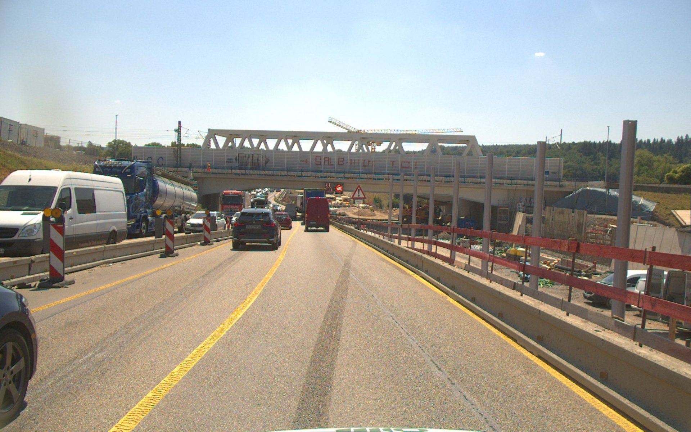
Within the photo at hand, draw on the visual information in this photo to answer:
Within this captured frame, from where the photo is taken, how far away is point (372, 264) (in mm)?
17614

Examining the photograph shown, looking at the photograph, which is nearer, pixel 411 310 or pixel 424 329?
pixel 424 329

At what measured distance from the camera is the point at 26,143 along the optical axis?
2782 inches

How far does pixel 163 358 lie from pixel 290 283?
6.53 m

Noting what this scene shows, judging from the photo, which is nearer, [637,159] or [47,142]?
[637,159]

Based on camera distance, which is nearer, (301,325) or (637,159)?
(301,325)

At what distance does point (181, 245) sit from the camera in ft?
76.5

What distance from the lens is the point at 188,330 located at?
7468mm

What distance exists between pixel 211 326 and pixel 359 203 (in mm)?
34881

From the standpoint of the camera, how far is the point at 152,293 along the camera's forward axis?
1065 centimetres

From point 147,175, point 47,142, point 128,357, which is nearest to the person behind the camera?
point 128,357

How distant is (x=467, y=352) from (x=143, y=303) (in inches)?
221

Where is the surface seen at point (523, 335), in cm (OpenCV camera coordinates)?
(207, 140, 697)

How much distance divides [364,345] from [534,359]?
1906 mm

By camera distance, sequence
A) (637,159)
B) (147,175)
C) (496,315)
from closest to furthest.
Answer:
(496,315) < (637,159) < (147,175)

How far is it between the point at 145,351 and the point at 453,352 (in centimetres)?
341

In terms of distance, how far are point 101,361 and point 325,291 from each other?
572cm

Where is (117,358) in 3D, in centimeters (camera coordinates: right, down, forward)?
(-242, 143, 601)

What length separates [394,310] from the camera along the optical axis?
924 centimetres

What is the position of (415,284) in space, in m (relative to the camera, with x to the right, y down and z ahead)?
(1.39, 1.49, 12.56)

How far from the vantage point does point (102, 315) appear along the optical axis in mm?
8457

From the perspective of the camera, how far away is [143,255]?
18843mm

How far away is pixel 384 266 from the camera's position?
1690 centimetres
